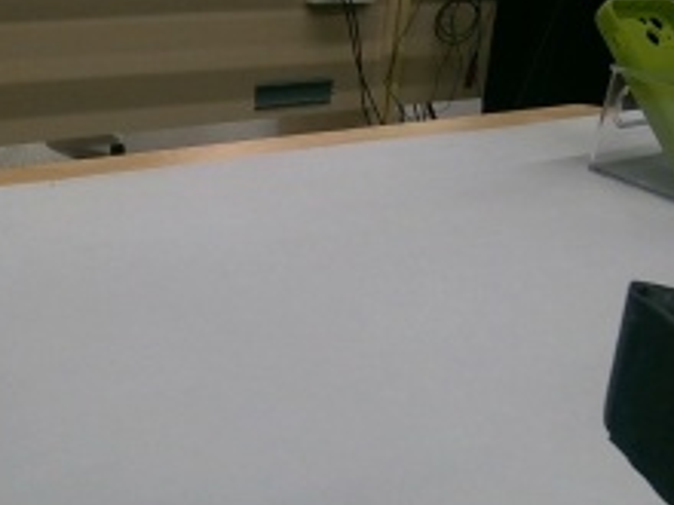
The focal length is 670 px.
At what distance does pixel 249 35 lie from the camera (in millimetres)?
1533

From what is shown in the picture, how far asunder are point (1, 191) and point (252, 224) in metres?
0.165

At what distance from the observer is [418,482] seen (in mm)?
216

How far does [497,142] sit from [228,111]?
3.710 feet

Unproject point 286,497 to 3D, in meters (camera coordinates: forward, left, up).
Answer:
(0.202, 0.016, -0.075)

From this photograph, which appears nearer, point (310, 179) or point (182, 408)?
point (182, 408)

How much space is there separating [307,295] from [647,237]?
215mm

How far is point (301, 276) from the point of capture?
331mm

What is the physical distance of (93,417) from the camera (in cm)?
22.1

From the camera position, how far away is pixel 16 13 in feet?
4.125

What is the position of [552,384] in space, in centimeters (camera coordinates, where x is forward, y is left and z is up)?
(27.1, -8.1, -5.1)

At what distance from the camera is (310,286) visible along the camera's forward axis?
324mm

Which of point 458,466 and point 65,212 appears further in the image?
point 65,212

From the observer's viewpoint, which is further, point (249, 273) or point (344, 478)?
point (249, 273)

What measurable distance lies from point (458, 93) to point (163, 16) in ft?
2.814

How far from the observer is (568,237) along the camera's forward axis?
0.405 m

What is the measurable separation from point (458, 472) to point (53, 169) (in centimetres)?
39.0

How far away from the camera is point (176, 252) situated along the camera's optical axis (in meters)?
0.341

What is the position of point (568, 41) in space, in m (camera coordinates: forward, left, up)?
(1.568, -0.495, 0.462)

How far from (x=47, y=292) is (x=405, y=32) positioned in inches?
62.28

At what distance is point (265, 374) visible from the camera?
0.256 m

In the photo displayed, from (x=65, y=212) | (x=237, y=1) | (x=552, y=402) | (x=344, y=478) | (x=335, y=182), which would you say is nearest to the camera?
(x=344, y=478)

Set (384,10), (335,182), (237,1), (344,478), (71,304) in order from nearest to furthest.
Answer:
(344,478) → (71,304) → (335,182) → (237,1) → (384,10)
